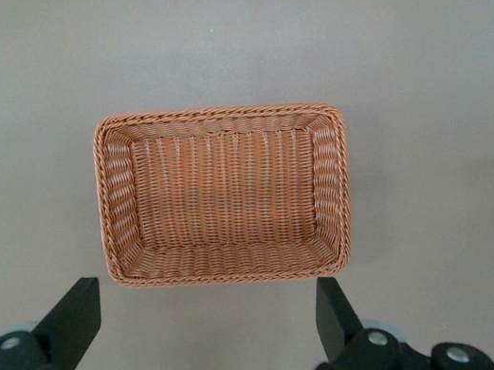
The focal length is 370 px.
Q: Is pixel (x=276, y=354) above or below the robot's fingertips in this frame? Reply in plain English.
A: Pixel (x=276, y=354) appears below the robot's fingertips in the frame.
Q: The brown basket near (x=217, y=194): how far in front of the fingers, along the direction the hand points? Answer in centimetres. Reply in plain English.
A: The fingertips would come level with the brown basket near (x=217, y=194) after a forward move of 39.2cm.
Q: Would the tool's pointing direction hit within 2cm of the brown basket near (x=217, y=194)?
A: nope
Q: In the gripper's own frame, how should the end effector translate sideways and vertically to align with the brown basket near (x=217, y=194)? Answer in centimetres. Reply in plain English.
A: In the end effector's frame, pointing the fingers straight at the brown basket near (x=217, y=194) calls for a shift of 1.3cm left and 4.6cm down.
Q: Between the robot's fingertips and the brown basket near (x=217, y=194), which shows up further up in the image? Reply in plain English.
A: In the image, the brown basket near (x=217, y=194) appears further up.
